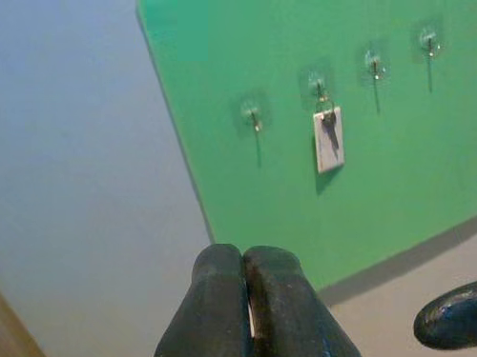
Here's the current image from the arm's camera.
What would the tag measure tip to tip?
80mm
